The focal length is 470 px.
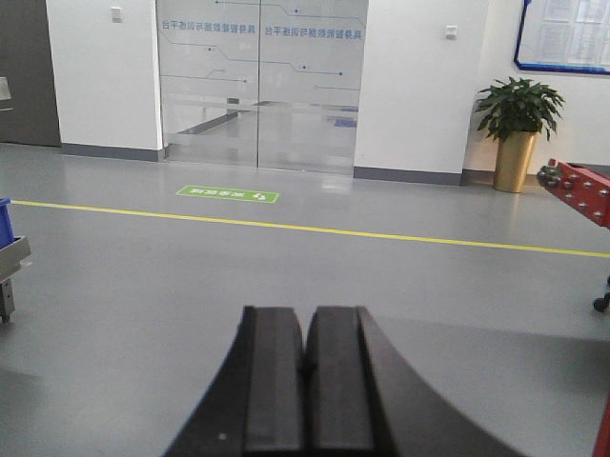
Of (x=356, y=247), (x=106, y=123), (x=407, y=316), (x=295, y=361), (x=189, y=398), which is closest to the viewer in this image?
(x=295, y=361)

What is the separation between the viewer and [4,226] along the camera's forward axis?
157.2 cm

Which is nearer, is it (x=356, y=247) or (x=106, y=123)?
(x=356, y=247)

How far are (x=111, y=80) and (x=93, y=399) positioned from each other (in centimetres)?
362.0

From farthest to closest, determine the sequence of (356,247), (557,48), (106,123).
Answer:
(106,123) > (557,48) > (356,247)

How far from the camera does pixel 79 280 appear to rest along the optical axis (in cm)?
216.2

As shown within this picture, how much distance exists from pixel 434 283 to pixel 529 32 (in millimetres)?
2887

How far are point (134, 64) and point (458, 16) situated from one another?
9.380 feet

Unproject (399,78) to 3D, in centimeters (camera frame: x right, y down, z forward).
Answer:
(83.2, -118.0, 405.6)

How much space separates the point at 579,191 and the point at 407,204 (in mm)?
2313

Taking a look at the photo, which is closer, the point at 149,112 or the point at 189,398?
the point at 189,398

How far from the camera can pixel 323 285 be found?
2220mm

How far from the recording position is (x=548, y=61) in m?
4.09

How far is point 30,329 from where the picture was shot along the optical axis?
178.0 centimetres

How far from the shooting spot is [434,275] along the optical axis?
2.38 metres

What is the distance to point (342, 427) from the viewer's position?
75 millimetres

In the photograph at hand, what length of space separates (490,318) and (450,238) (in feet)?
3.05

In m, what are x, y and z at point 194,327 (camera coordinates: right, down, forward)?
(-0.426, 0.443, 1.843)

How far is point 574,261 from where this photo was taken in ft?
8.62

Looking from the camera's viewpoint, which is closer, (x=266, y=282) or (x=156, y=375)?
(x=156, y=375)

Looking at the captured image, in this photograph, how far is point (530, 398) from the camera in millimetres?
1541

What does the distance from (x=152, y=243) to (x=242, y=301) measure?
86.0cm

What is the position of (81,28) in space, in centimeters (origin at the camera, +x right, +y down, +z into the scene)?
(-200.2, -168.9, 425.1)
